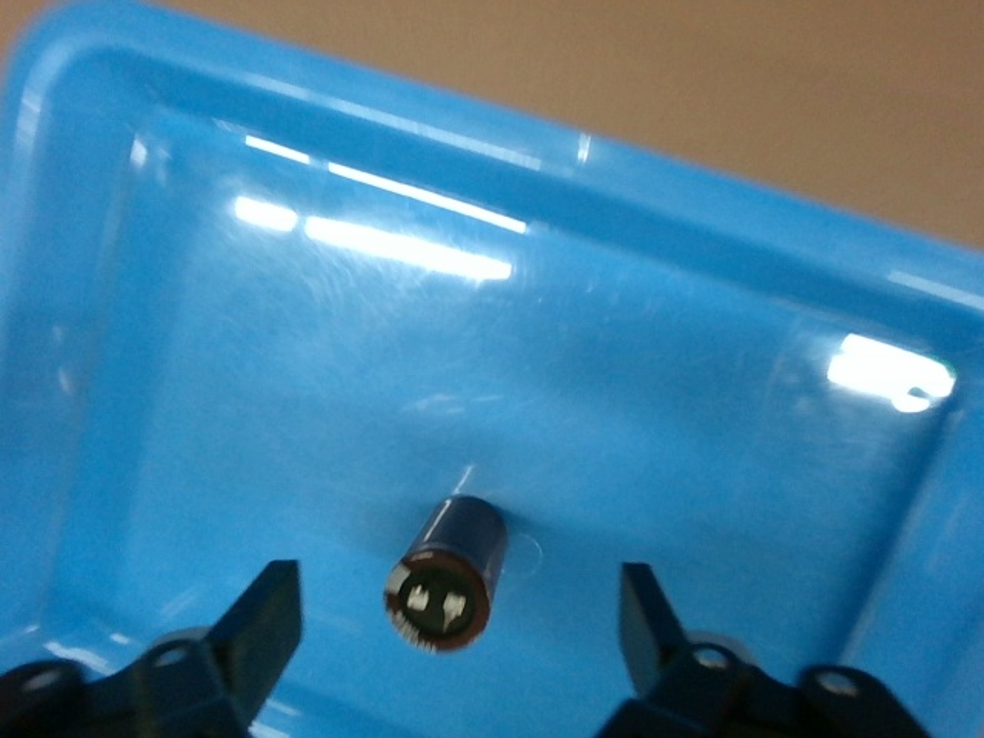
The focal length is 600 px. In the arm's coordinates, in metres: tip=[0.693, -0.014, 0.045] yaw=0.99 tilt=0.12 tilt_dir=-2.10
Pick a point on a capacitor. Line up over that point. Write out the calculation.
Capacitor: pixel (446, 571)
Spot straight below the gripper: (459, 600)
Gap right in the image ≈ -0.003 m
Gap up in the image ≈ 0.010 m
Image right, in the arm's axes = (cos(yaw), sin(yaw)) = (cos(0.99), sin(0.99)) = (0.549, 0.836)
Image up, in the arm's axes = (-sin(yaw), cos(yaw)) = (-0.836, 0.549)
Move = gap right * image right + gap up * image up = -0.003 * (0.549, 0.836) + 0.010 * (-0.836, 0.549) = (-0.010, 0.003) m
New position = tip + move = (0.693, -0.014) + (-0.010, 0.003) = (0.683, -0.011) m
Distance to move = sqrt((-0.010)^2 + 0.003^2) = 0.010 m
Lined up already (within 0.02 m)? 0.010 < 0.02, so yes
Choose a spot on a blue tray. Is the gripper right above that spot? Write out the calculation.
Blue tray: pixel (308, 385)
Spot straight below the gripper: (459, 600)
Gap right in the image ≈ -0.061 m
Gap up in the image ≈ 0.056 m
Image right, in the arm's axes = (cos(yaw), sin(yaw)) = (cos(0.99), sin(0.99)) = (0.549, 0.836)
Image up, in the arm's axes = (-sin(yaw), cos(yaw)) = (-0.836, 0.549)
Move = gap right * image right + gap up * image up = -0.061 * (0.549, 0.836) + 0.056 * (-0.836, 0.549) = (-0.080, -0.020) m
New position = tip + move = (0.693, -0.014) + (-0.080, -0.020) = (0.613, -0.034) m
Distance to move = sqrt((-0.080)^2 + (-0.020)^2) = 0.082 m
Lined up (within 0.02 m)? 0.082 >= 0.02, so no
